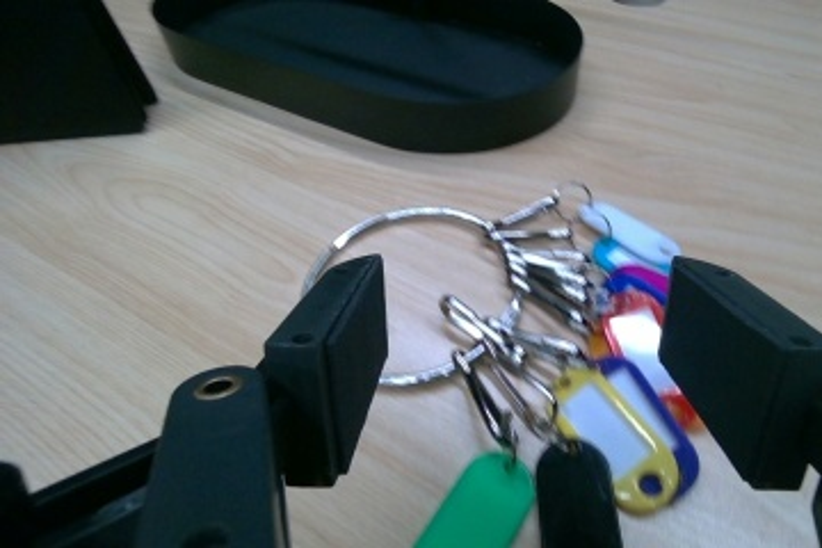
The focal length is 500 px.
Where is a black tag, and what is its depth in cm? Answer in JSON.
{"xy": [576, 496], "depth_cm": 13.7}
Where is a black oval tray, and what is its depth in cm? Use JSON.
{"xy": [434, 76], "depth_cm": 30.9}
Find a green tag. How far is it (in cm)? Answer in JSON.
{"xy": [478, 519], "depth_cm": 13.5}
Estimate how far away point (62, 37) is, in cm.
23.6
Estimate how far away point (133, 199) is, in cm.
23.1
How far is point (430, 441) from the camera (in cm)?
15.4
